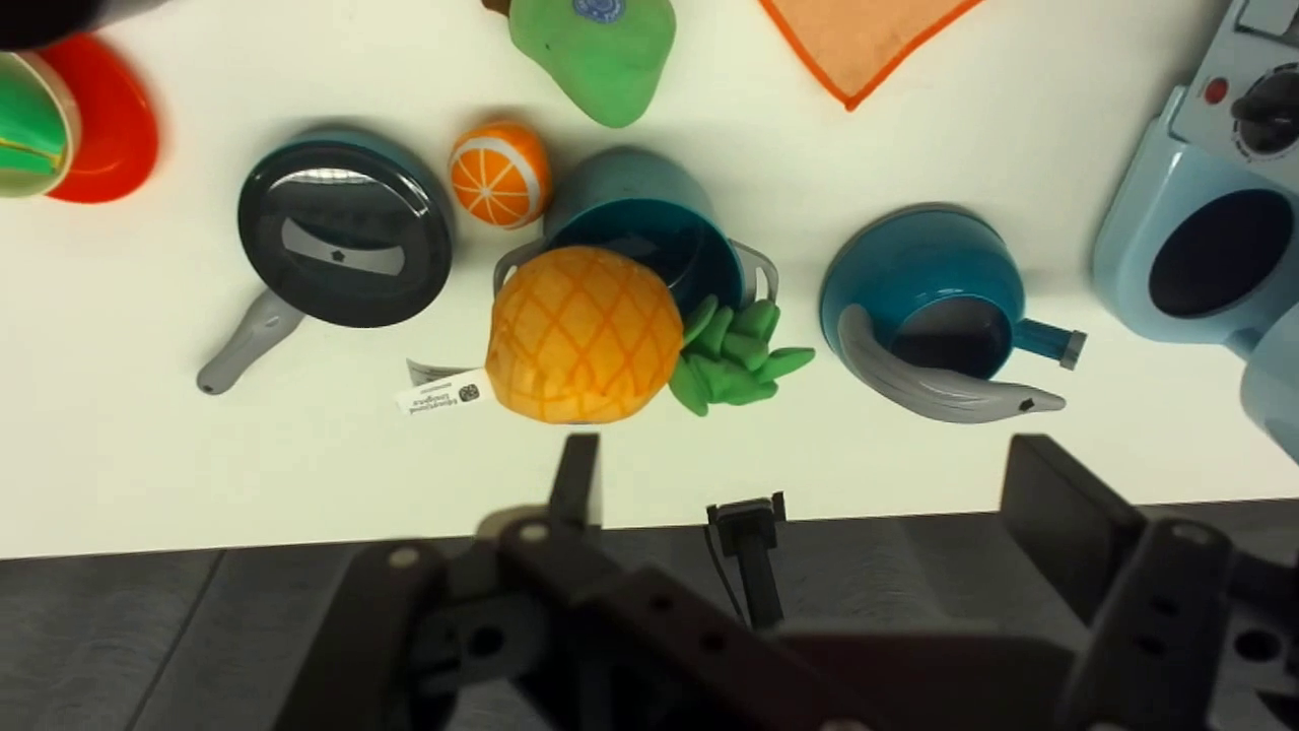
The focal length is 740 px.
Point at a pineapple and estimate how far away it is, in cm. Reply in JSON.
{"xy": [584, 348], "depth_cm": 31.9}
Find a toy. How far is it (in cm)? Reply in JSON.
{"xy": [498, 163], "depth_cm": 38.0}
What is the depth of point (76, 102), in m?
0.374
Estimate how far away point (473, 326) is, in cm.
47.9
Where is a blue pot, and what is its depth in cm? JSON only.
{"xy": [927, 326], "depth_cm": 44.9}
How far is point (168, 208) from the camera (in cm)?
41.9
